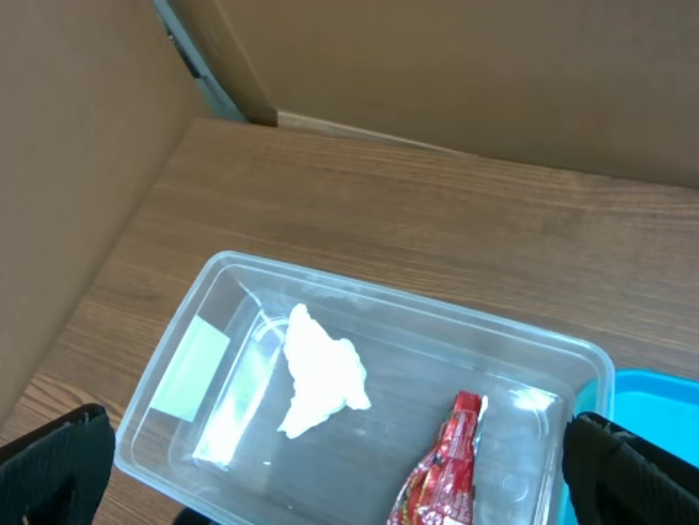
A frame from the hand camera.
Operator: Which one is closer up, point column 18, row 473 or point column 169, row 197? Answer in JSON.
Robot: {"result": "point column 18, row 473"}
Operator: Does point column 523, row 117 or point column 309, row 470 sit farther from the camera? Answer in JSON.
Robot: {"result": "point column 523, row 117"}
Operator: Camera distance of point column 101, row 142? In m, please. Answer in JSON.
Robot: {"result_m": 0.546}
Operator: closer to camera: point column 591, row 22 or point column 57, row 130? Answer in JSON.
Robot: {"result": "point column 591, row 22"}
